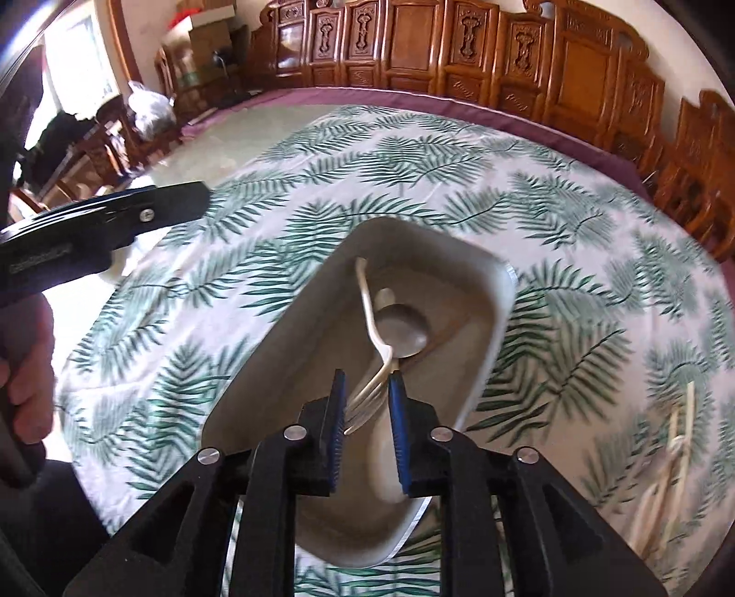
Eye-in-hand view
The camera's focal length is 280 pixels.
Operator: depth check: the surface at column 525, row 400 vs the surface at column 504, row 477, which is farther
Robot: That would be the surface at column 525, row 400.
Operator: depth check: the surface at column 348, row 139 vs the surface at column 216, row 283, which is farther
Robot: That would be the surface at column 348, row 139.
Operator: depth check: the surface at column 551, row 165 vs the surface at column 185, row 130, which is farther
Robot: That would be the surface at column 185, row 130.
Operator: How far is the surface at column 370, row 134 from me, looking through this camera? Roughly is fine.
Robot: 0.42 m from the camera.
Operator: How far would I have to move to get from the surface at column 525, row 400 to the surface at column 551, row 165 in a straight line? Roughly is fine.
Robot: Approximately 0.41 m.
